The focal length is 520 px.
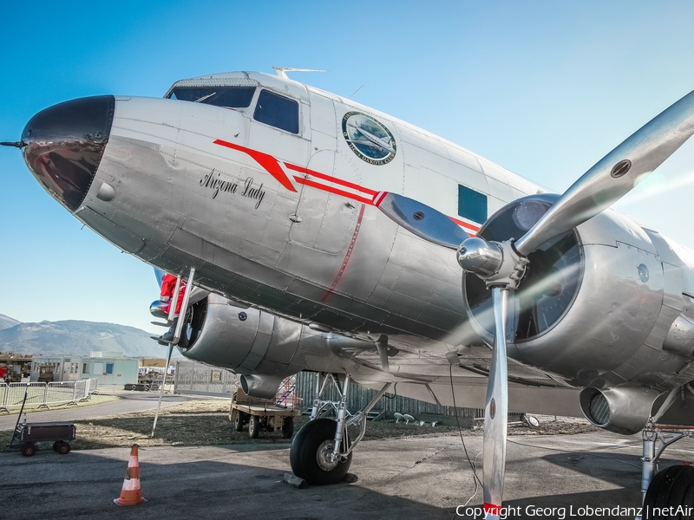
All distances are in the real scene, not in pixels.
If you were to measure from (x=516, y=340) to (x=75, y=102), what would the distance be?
16.5ft

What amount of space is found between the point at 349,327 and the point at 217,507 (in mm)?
3210

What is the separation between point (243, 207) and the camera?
5525 millimetres

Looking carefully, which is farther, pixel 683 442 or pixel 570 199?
pixel 683 442

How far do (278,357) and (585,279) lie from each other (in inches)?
259

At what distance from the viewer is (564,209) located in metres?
4.63

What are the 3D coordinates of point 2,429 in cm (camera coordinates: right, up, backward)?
(-1049, -516, -1581)

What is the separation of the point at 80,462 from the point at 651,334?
10.8m

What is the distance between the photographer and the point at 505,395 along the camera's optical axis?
464cm

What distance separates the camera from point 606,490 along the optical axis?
31.2 feet

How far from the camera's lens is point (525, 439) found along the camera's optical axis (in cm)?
1749

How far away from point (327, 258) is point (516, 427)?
18387 millimetres

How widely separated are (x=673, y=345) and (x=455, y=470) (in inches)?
280

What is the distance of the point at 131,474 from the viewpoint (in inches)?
291

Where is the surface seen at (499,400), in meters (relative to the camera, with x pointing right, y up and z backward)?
(1.36, -1.26, -4.62)

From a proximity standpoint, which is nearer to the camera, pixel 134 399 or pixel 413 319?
pixel 413 319

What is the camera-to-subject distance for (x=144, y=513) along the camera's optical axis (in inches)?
270

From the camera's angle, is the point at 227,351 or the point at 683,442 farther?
the point at 683,442

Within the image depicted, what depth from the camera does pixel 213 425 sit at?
18.7 m

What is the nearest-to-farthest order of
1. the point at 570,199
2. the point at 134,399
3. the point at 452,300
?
1. the point at 570,199
2. the point at 452,300
3. the point at 134,399

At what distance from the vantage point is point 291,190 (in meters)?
5.68

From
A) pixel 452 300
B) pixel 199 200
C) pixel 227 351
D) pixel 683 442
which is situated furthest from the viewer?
pixel 683 442

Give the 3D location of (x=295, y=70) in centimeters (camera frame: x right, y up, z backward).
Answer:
(-78, 285, -781)
